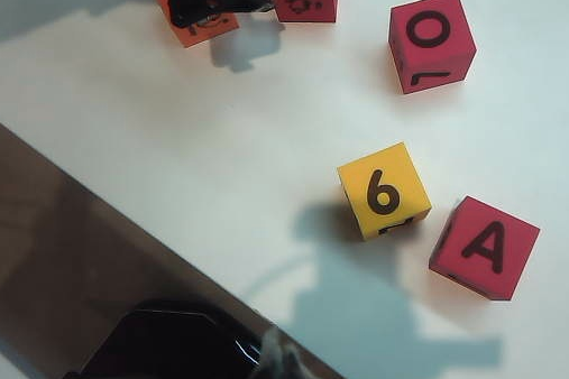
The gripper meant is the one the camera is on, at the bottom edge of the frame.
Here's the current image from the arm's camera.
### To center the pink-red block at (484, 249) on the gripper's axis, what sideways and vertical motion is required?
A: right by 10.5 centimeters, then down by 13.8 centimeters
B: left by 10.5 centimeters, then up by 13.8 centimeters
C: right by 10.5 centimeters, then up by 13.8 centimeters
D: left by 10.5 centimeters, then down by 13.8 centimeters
A

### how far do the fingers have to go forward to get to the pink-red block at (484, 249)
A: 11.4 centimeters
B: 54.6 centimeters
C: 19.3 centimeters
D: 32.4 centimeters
C

